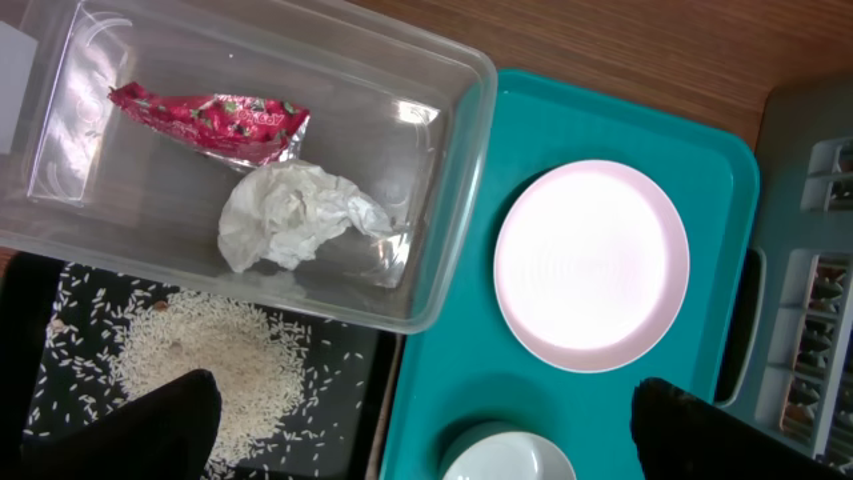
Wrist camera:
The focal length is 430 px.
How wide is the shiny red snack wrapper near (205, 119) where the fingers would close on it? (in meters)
Probably around 0.041 m.
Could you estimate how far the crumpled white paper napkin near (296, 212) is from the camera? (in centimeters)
Around 32.7 cm.
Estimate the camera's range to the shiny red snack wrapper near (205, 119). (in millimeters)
The depth is 312 mm.
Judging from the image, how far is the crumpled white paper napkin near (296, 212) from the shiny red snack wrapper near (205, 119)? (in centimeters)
I'd say 9.2 cm.
